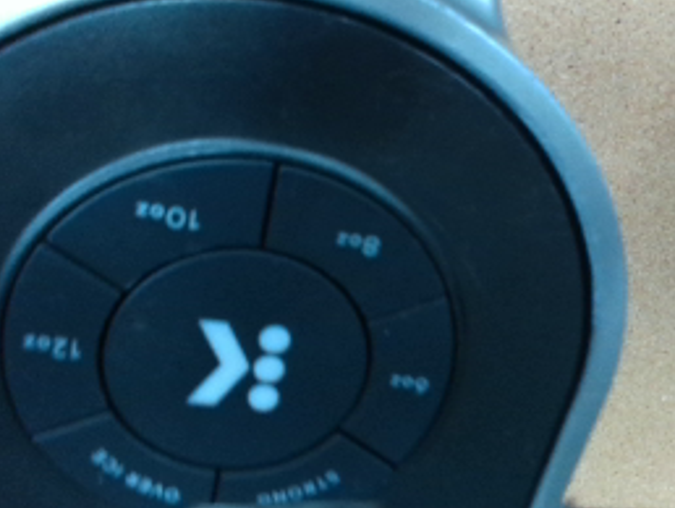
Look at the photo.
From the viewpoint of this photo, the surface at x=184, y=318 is 11.6 centimeters away.
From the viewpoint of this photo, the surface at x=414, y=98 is 10.5 centimeters away.
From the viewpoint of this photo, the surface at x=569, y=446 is 13.5 centimeters away.
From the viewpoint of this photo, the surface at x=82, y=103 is 10.2 centimeters away.
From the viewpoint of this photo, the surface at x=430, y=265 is 11.6 centimeters away.
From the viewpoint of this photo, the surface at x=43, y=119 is 10.2 centimeters away.
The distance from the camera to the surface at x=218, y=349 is 11.9 centimeters.
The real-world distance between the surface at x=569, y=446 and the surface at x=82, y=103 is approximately 9.4 centimeters.
